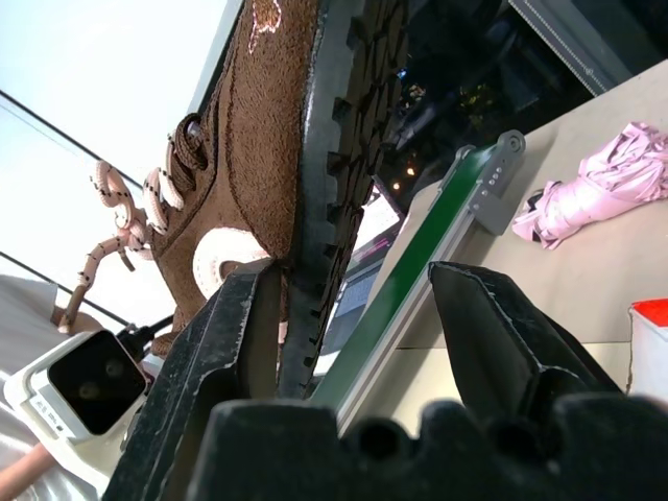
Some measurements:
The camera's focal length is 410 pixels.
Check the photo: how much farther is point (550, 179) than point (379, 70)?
0.439 meters.

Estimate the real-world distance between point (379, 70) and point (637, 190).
0.385 meters.

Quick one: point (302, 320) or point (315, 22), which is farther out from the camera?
Point (302, 320).

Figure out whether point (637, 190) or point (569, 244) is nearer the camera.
Point (637, 190).

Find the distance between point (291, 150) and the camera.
0.100 meters.

